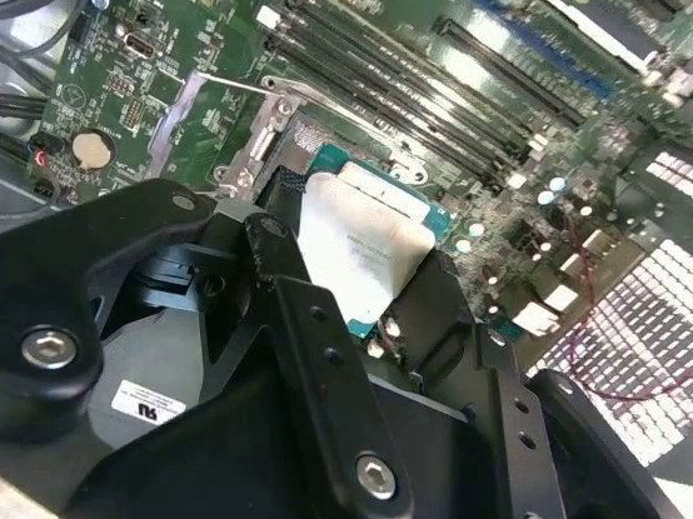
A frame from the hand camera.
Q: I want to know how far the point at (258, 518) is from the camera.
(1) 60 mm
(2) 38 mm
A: 1
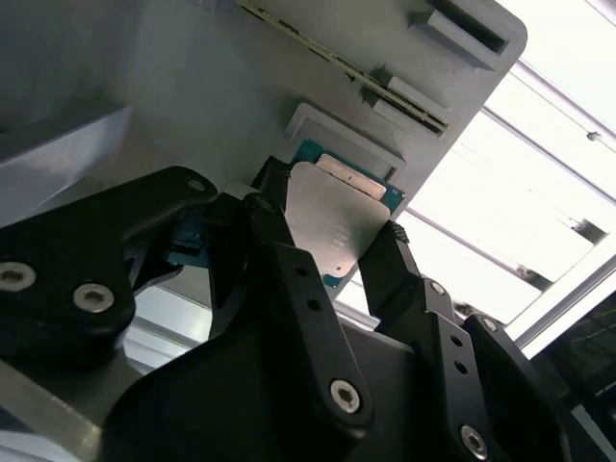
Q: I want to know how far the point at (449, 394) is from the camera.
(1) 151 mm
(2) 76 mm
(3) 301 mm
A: 2
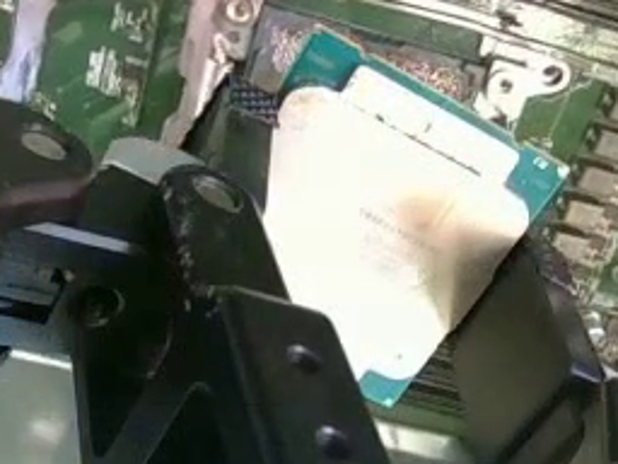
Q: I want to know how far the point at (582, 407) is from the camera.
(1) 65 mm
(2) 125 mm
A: 2
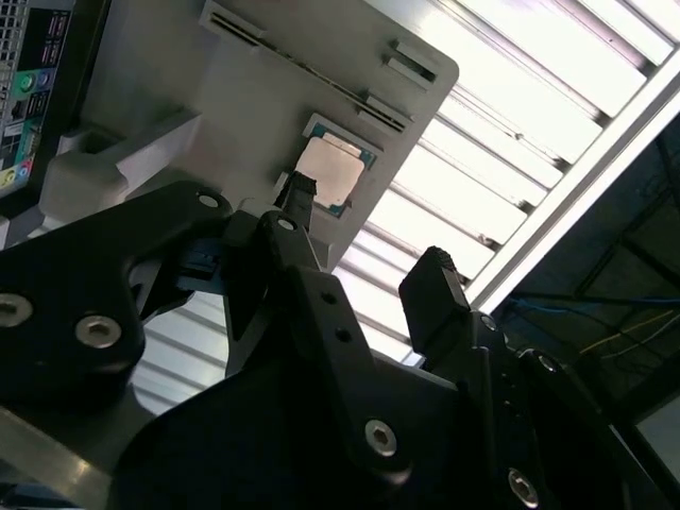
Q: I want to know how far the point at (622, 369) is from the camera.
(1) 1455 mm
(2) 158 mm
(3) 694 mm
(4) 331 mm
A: 1
